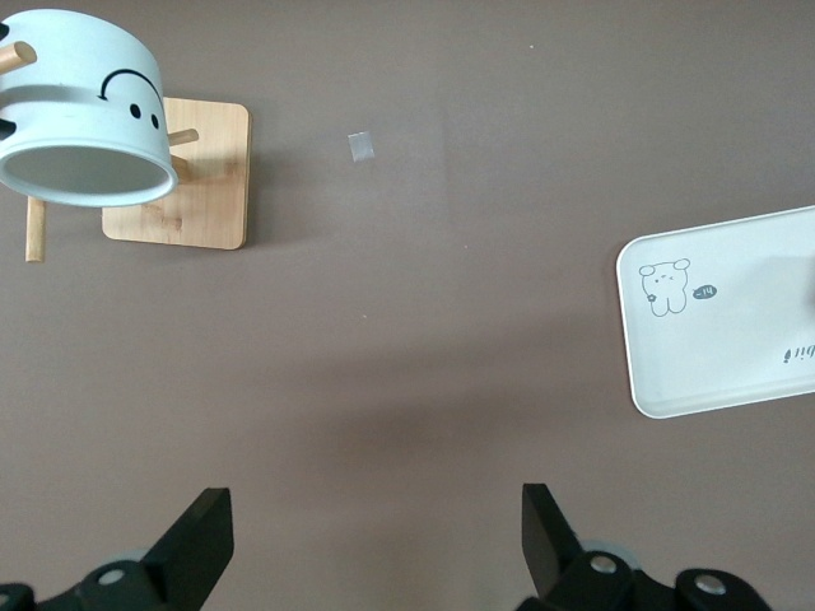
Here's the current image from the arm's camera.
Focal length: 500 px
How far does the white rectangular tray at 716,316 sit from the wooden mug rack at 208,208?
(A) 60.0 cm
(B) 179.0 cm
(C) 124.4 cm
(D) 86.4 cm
(A)
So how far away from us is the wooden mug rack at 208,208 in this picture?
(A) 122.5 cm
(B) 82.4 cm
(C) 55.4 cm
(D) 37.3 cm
(C)
